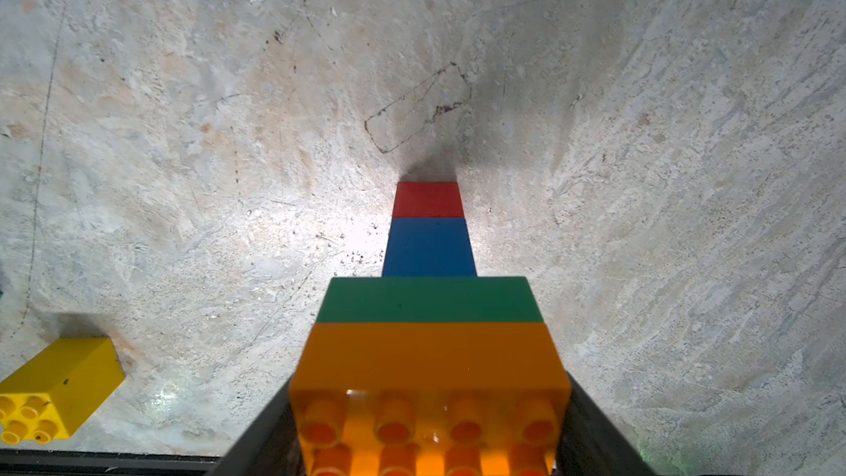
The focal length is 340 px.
Work out whether, in its camera frame, the gripper shifts up or down to point straight at the green oblong brick located at (359, 298).
Up.

Robot, how far forward along the approach axis is the green oblong brick located at (359, 298) from your fingertips (mm)? No need to be exact.
15 millimetres.

Need the left-right offset of the green oblong brick located at (359, 298) wrt the fingertips. Report lengths in mm. No need to be exact.
Left 21 millimetres.

